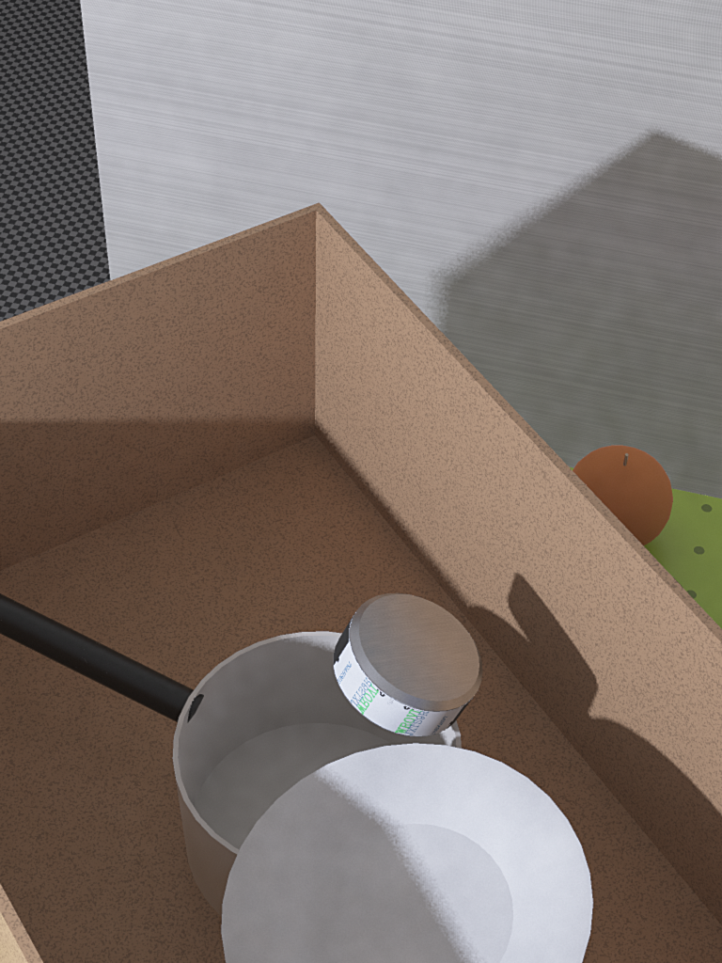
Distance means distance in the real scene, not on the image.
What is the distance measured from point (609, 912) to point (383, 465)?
0.352 meters

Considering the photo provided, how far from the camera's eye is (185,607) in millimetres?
1233

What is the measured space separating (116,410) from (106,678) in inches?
8.52

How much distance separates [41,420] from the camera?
117.5cm

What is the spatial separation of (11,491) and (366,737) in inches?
11.51

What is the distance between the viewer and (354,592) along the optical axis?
1245 millimetres

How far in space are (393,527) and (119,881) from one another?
0.335 metres

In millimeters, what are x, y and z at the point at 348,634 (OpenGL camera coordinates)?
(-7, -89, -1034)

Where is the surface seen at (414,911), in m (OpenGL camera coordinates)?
(0.029, -0.233, -0.960)

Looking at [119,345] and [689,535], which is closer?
[119,345]

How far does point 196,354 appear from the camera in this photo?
47.84 inches

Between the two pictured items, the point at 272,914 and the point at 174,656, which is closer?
the point at 272,914

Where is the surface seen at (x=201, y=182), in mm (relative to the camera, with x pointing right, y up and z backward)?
(-148, 277, -1647)

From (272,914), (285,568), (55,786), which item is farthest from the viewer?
(285,568)

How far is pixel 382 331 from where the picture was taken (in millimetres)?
1170

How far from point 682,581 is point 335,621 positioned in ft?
0.821

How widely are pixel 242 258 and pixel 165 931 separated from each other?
43.4 centimetres

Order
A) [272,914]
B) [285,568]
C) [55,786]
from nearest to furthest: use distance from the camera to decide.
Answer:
[272,914]
[55,786]
[285,568]

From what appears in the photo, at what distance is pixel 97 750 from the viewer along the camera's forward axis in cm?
115.2

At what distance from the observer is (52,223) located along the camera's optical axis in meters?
2.983

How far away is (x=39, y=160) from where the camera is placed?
309.7cm

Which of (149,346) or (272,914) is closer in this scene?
(272,914)

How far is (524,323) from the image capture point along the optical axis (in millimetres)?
1667
